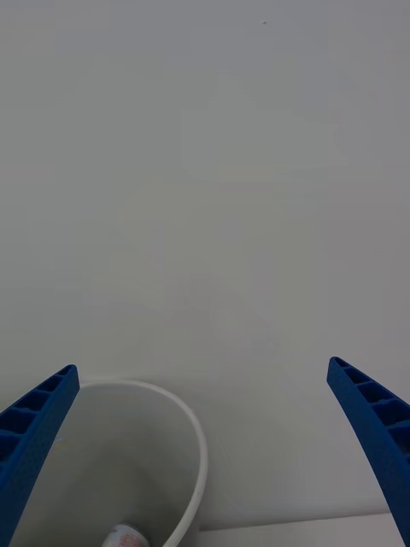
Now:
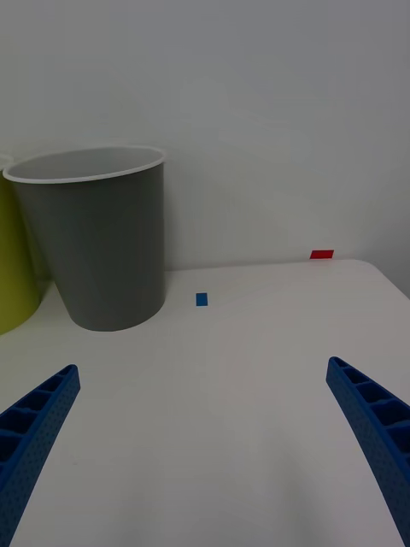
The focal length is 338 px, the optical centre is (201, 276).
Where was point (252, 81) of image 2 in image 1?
[335, 302]
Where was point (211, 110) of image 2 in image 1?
[272, 339]
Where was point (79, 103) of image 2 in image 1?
[73, 334]
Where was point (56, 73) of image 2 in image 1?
[42, 298]
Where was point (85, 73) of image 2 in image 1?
[85, 298]
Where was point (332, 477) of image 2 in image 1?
out of view
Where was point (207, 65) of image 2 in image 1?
[269, 284]
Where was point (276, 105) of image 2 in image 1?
[370, 330]
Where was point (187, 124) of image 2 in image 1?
[235, 356]
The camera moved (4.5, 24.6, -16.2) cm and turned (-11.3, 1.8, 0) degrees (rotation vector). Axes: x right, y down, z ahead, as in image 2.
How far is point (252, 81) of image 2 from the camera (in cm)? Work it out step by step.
In image 1: (335, 302)
Lens distortion: small
Without the rotation = (335, 302) rotated by (11.3, -1.8, 0) degrees = (323, 235)
Shift in y = 235 - 81 = 154 px
Pixels from centre = 235 - 276 = -41 px
Depth = (focal length × move down - pixels from centre × move ahead) / shift = (338 × 24.6 - (-41) × (-16.2)) / 154 = (8314.8 - 664.2) / 154 = 7650.6 / 154 = 49.7 cm
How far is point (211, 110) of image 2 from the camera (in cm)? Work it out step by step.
In image 1: (272, 339)
Lens distortion: small
Without the rotation = (272, 339) rotated by (11.3, -1.8, 0) degrees = (260, 271)
Shift in y = 271 - 110 = 161 px
Pixels from centre = 271 - 276 = -5 px
Depth = (focal length × move down - pixels from centre × move ahead) / shift = (338 × 24.6 - (-5) × (-16.2)) / 161 = (8314.8 - 81) / 161 = 8233.8 / 161 = 51.1 cm
